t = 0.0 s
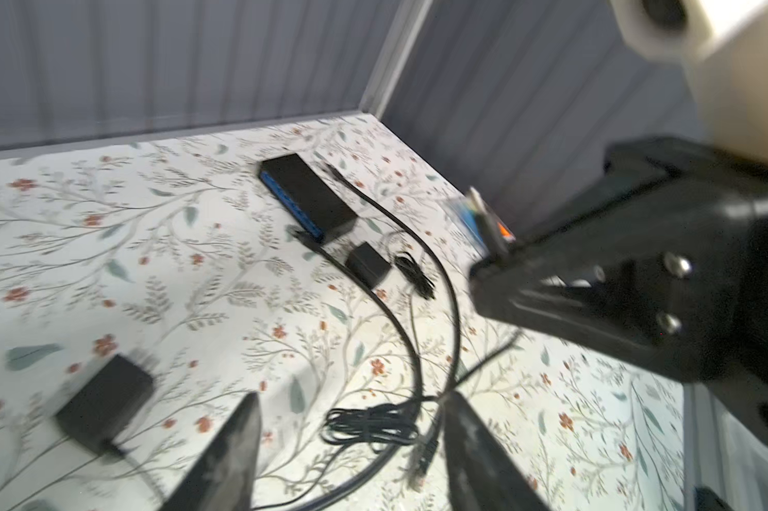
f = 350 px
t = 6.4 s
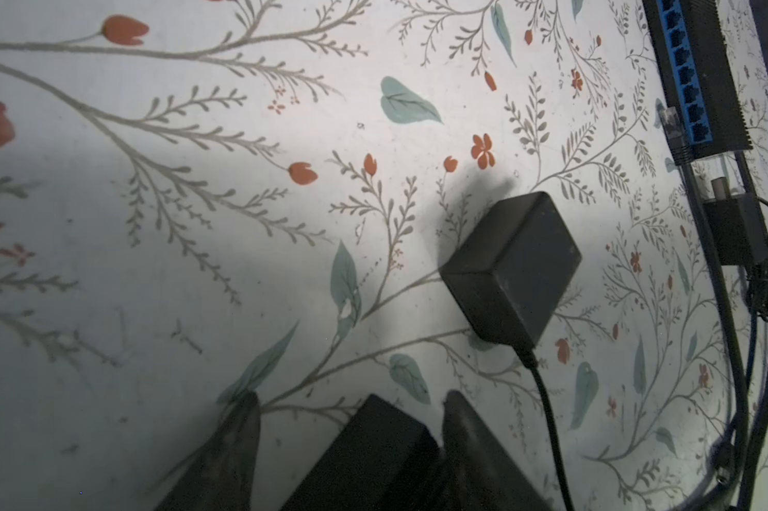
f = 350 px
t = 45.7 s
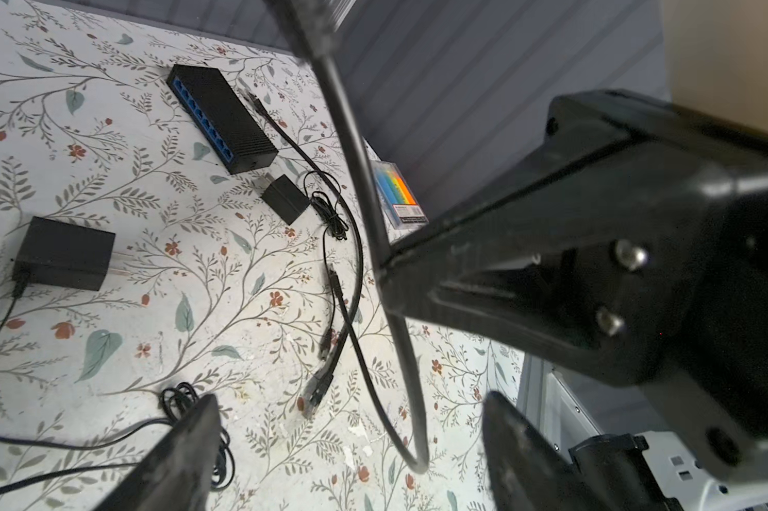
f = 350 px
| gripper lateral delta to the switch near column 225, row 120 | Left by 5.8 inches. |
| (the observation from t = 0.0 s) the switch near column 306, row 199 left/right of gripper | Left. |
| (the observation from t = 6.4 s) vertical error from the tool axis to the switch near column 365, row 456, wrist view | Down by 0.6 inches. |
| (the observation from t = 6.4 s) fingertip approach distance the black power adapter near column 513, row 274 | 1.5 inches. |
